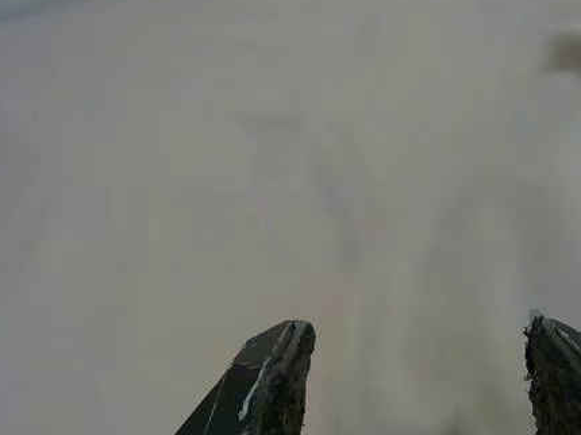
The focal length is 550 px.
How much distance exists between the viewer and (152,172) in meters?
0.452

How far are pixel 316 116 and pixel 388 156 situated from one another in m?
0.085

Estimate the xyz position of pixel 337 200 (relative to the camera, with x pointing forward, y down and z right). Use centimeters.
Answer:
(36.9, -1.1, 3.2)

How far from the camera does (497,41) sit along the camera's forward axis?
1.486 ft

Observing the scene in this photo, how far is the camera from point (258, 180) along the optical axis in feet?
1.342

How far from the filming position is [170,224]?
0.400 m

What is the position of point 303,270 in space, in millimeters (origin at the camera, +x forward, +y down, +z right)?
(331, 32, 8)

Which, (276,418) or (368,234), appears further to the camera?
(368,234)

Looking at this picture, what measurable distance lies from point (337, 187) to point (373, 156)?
0.037 meters

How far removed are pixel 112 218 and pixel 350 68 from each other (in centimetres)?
23.6

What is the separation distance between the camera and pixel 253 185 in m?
0.405

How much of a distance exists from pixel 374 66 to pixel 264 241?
0.677 feet

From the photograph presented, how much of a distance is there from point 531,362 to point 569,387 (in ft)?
0.093

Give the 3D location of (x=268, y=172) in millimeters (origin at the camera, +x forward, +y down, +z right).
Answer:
(412, -33, -16)

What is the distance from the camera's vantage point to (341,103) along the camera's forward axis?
451 mm

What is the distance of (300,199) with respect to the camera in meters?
0.381

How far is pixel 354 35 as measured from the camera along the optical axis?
0.532 metres

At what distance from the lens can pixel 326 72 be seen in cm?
49.4

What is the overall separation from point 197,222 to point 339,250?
113 mm

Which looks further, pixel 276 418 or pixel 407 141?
pixel 407 141
